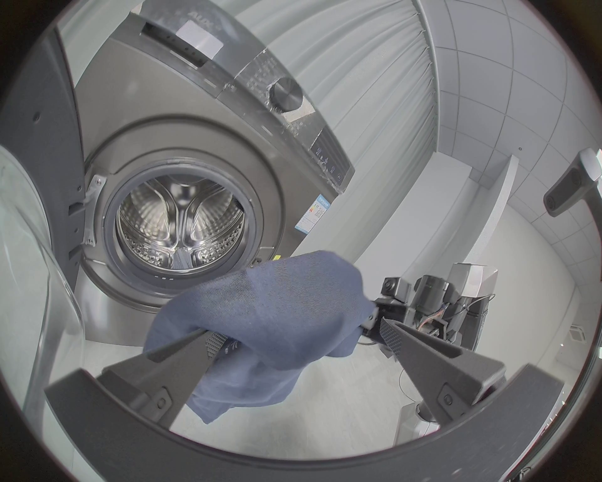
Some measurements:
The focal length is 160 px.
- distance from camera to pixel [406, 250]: 2.19 m
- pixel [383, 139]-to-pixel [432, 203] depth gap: 0.91 m
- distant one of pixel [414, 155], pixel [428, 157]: pixel [428, 157]
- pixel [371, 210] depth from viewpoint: 1.78 m
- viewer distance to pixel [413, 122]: 1.30 m
